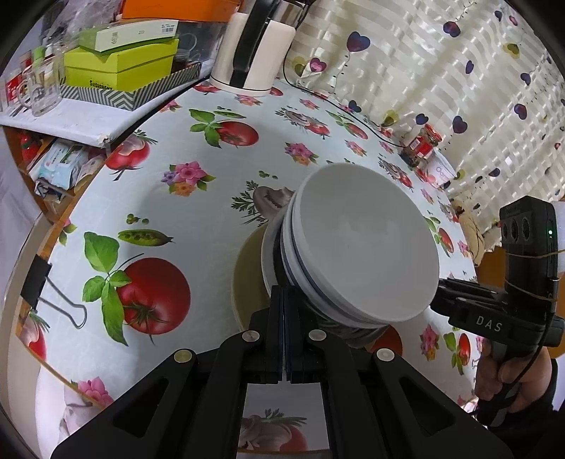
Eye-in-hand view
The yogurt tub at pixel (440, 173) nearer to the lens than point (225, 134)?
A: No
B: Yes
A
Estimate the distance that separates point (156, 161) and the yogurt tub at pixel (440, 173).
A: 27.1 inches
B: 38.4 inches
A
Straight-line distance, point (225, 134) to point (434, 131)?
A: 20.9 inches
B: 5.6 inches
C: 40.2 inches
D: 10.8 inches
A
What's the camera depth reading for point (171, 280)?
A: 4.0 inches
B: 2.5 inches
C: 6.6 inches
C
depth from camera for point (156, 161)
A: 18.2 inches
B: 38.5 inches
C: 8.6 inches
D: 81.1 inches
C
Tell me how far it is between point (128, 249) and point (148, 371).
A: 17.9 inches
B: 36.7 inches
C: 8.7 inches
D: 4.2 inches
D
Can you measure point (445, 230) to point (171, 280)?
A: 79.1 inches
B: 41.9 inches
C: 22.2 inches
C
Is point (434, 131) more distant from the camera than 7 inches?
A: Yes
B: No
A
